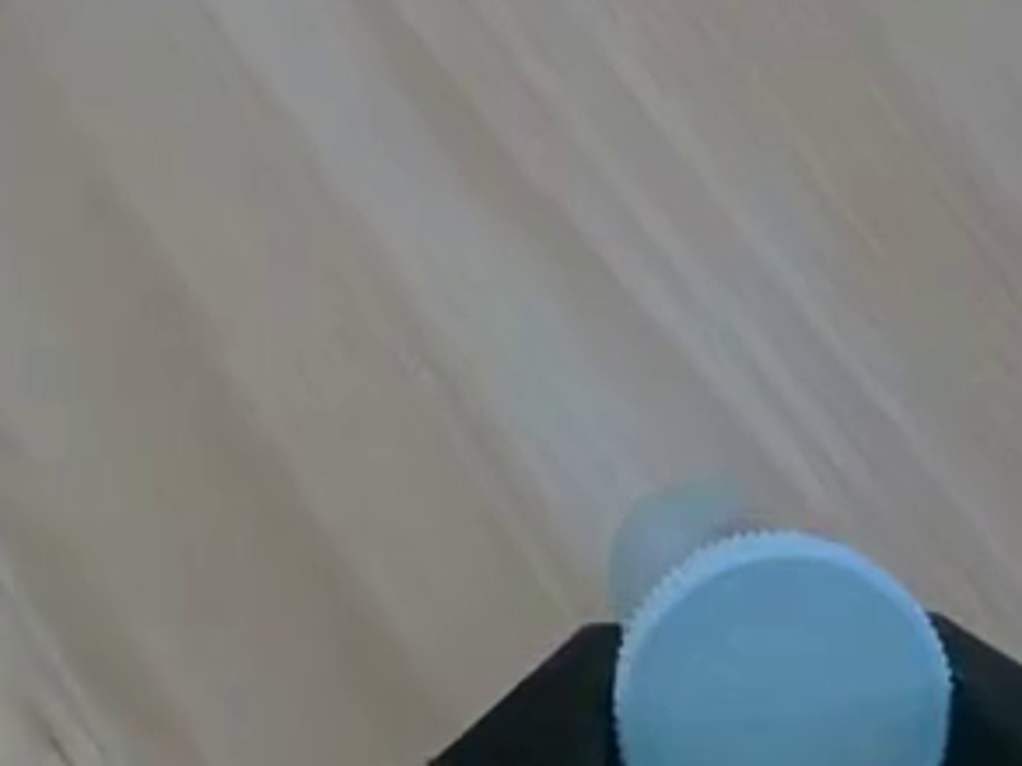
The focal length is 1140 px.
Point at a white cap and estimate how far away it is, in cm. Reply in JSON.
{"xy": [785, 704], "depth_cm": 8.6}
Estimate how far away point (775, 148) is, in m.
0.18
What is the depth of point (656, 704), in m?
0.09
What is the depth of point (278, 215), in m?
0.18
